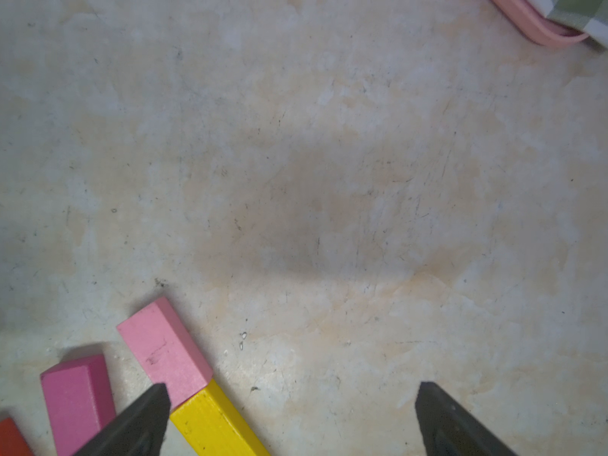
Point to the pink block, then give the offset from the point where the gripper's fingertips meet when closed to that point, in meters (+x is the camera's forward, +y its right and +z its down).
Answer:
(164, 351), offset (0.057, -0.083, 0.016)

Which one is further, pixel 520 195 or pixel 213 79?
pixel 520 195

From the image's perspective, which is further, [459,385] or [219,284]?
[459,385]

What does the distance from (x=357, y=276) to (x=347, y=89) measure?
4.69 inches

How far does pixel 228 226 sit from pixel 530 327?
236mm

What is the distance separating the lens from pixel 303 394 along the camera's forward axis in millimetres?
175

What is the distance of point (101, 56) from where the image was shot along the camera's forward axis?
0.518 feet

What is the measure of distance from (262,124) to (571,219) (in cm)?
24.0

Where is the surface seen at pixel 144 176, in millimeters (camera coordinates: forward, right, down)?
(161, -102, -30)

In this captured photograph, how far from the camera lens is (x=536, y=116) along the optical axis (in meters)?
0.20

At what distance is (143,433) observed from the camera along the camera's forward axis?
73 millimetres

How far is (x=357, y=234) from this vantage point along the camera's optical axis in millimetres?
180

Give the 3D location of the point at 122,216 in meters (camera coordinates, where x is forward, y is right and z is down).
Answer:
(0.159, -0.116, -0.007)

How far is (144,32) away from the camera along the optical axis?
0.528 feet

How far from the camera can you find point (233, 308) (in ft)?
0.55

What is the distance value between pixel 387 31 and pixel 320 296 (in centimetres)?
17.5

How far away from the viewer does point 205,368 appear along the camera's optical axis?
0.522ft

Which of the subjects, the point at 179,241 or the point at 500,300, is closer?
the point at 179,241
